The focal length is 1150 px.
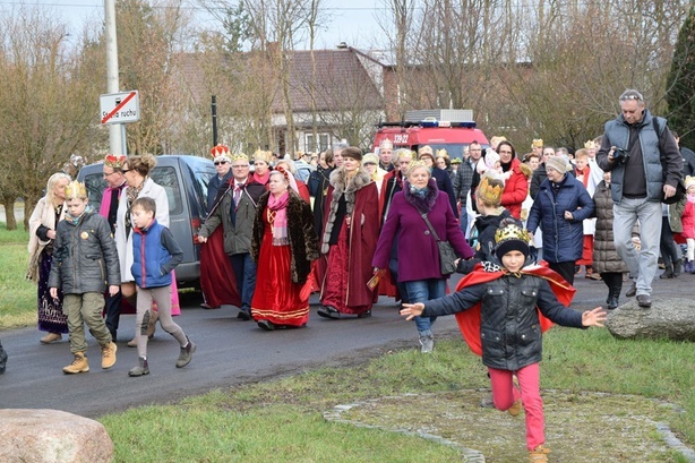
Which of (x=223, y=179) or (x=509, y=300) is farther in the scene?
(x=223, y=179)

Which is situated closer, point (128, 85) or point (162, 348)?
point (162, 348)

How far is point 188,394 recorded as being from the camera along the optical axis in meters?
8.78

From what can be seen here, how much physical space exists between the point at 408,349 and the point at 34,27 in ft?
84.0

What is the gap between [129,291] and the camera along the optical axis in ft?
36.3

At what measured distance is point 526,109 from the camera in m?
37.1

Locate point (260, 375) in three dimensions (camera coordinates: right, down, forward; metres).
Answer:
(-0.72, 1.19, 9.61)

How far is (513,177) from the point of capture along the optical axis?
46.1ft

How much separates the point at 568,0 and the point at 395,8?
680 centimetres

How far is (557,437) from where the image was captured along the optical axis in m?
7.14

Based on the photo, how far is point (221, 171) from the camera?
574 inches

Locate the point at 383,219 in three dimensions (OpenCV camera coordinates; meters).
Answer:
(0.41, -0.14, 13.27)

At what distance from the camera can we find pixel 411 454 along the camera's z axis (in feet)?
21.6

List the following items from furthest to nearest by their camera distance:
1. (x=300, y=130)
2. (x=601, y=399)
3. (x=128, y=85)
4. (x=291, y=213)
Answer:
1. (x=300, y=130)
2. (x=128, y=85)
3. (x=291, y=213)
4. (x=601, y=399)

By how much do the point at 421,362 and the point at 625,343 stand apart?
194 centimetres

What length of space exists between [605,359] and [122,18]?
34.4m

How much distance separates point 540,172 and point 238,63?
32559 mm

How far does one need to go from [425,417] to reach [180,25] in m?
37.3

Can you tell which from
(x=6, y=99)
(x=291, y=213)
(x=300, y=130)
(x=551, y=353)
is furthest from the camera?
(x=300, y=130)

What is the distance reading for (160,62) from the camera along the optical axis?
39.7m

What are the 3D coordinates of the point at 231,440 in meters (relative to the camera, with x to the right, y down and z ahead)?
(-0.68, 1.23, 6.79)

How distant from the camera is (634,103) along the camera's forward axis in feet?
32.9

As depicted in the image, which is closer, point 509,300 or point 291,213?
point 509,300
